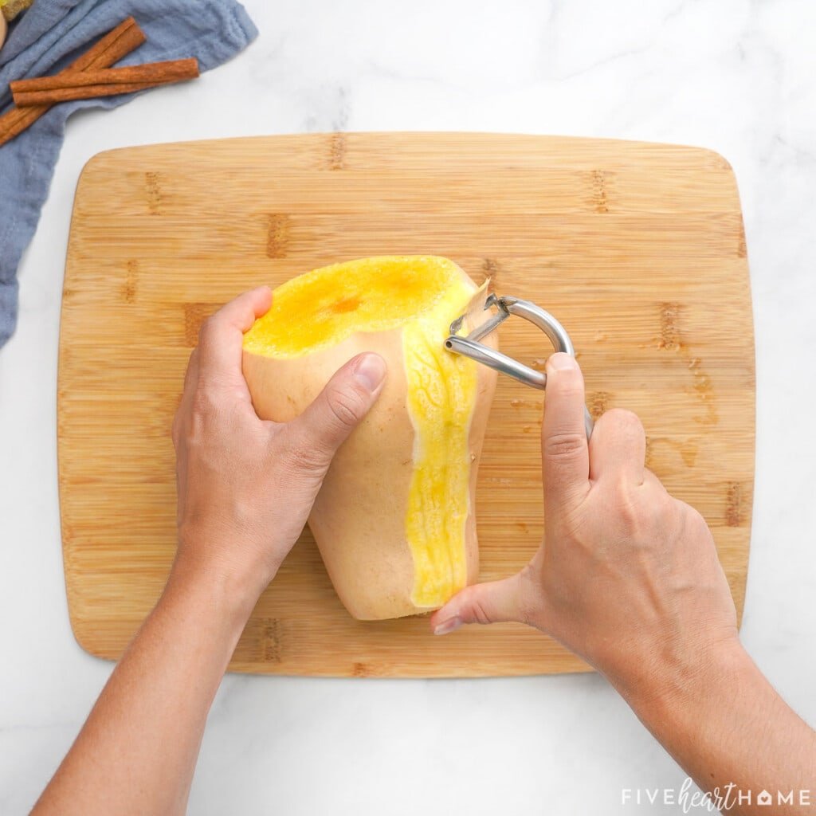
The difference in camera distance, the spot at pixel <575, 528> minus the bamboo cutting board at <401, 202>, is -9.5 cm.
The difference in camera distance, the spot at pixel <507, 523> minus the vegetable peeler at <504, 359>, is 10.3 cm.
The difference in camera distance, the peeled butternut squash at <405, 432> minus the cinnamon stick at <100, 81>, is -10.3 cm.
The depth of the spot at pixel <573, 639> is 59.8 cm.
